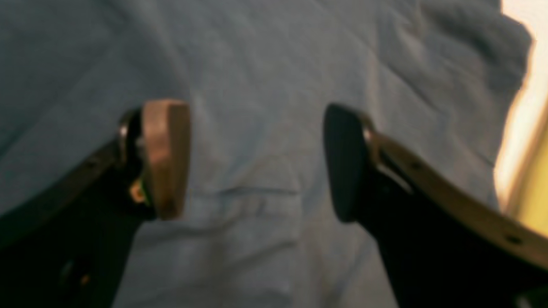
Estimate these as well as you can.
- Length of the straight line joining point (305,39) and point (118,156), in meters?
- The distance is about 0.164 meters.
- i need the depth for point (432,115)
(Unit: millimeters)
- It's about 241 millimeters away.
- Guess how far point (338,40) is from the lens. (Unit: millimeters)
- The camera is 210 millimeters from point (338,40).
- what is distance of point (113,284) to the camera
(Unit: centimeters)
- I'd estimate 7.5 centimeters.
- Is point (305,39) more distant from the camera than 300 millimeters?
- nope
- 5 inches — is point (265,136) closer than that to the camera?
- nope
